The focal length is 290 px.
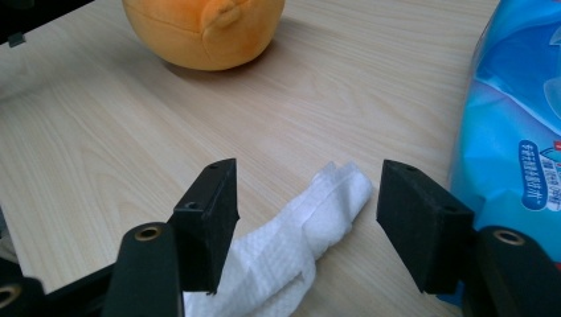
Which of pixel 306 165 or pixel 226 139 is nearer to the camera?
pixel 306 165

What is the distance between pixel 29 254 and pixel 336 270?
199 mm

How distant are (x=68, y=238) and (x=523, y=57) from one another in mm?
287

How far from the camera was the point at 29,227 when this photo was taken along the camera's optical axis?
20.3cm

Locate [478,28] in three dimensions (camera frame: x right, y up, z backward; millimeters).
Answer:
(177, 116, -255)

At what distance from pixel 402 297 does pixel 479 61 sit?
13.3cm

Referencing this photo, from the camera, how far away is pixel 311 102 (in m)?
0.233

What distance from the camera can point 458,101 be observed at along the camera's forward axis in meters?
0.206

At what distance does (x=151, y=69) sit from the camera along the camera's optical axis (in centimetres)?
31.2

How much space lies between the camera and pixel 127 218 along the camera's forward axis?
193mm

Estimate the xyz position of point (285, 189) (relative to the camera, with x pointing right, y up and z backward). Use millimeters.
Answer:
(3, -20, -186)

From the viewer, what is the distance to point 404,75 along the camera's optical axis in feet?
0.764

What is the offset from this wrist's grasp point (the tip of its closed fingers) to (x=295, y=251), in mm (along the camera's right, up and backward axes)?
(-1, -40, -32)

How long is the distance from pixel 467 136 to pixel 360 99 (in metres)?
0.111

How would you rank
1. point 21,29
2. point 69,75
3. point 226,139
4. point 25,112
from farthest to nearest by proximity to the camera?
1. point 21,29
2. point 69,75
3. point 25,112
4. point 226,139

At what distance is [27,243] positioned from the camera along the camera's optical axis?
7.68 inches

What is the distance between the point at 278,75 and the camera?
10.32 inches

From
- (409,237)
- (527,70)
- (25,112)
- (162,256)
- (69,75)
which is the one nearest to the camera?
(162,256)

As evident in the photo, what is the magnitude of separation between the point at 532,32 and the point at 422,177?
0.432 feet

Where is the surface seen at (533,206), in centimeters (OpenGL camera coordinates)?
(8.2, -1.6, -9.2)

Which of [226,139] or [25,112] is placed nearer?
[226,139]

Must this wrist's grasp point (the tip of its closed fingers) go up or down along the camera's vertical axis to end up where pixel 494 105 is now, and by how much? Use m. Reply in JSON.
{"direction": "up", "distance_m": 0.031}

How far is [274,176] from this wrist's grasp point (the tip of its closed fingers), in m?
0.083

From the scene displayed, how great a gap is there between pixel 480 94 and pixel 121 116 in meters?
0.277

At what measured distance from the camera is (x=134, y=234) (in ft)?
0.216

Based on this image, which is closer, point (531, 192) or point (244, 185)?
point (531, 192)

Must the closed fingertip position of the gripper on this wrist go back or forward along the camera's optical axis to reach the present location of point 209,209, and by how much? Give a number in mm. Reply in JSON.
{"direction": "back", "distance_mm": 39}
